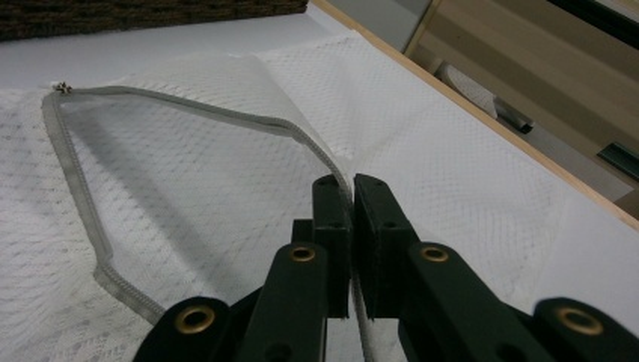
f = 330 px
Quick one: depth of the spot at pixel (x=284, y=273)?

6 centimetres

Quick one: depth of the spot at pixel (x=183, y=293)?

14 centimetres

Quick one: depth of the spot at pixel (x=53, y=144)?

16 centimetres

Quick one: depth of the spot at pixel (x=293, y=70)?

29 centimetres

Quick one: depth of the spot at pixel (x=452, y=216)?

23 centimetres

